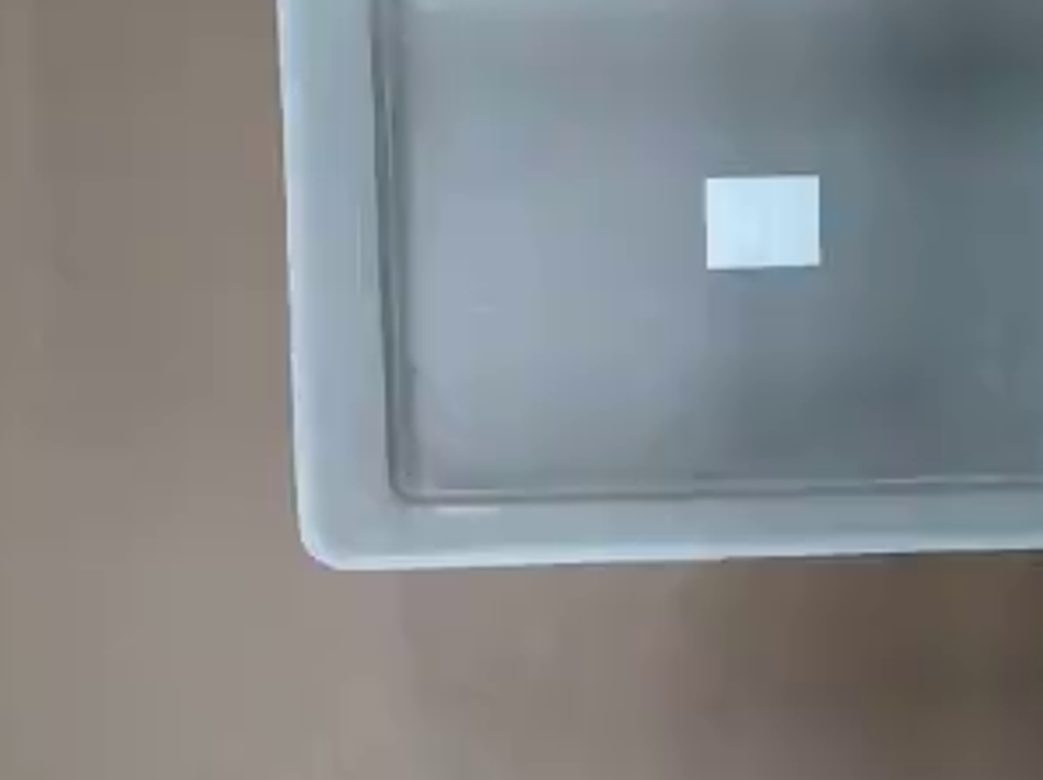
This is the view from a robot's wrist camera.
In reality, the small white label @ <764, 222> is 1.8 in wide.
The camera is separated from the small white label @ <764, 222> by 21.6 in.
